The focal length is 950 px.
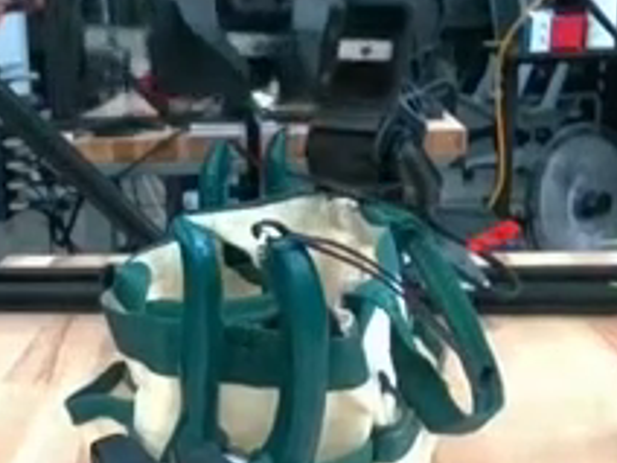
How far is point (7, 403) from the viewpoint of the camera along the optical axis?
596mm

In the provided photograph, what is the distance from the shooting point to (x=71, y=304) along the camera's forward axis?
0.785 metres

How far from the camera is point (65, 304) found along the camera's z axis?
0.785 meters

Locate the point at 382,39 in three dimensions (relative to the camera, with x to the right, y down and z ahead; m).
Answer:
(0.037, -0.104, 0.561)

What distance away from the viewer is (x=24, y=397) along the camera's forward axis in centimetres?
60.2

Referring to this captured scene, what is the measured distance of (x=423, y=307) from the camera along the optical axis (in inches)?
14.18

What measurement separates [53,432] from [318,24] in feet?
0.909

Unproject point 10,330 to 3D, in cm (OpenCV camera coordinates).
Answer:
(-23.7, 7.7, 73.3)

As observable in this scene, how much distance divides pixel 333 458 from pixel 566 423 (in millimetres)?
307

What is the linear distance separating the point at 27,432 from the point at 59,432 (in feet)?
0.066

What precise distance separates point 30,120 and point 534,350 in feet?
1.332

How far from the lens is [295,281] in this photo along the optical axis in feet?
0.921

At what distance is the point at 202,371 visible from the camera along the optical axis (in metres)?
0.293

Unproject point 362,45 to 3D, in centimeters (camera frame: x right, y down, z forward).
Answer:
(2.6, -10.2, 56.0)

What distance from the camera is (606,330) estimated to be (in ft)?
2.447

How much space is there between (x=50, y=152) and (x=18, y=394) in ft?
0.696

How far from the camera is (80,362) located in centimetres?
67.0
